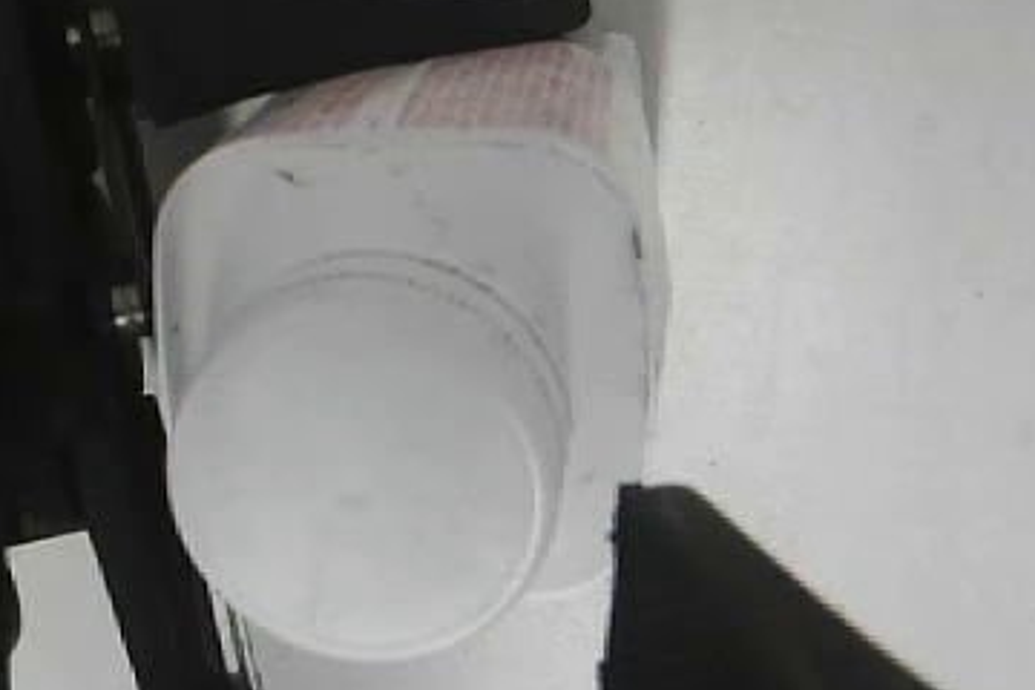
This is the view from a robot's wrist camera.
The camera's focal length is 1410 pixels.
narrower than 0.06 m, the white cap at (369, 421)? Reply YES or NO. YES
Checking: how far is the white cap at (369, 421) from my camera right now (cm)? 12.7
